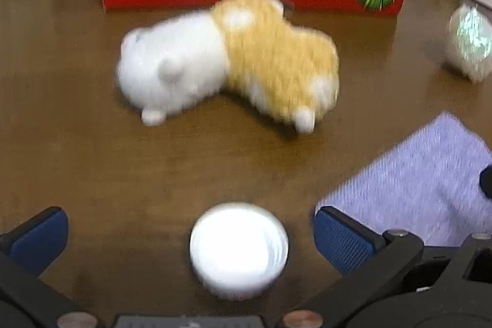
is the white round cap at pixel column 239, row 250 thinner than 80 mm across
Return a boolean.
Answer: true
What's the depth of the purple cloth at pixel column 436, row 179 in this frame? No need to be exact.
Answer: approximately 192 mm
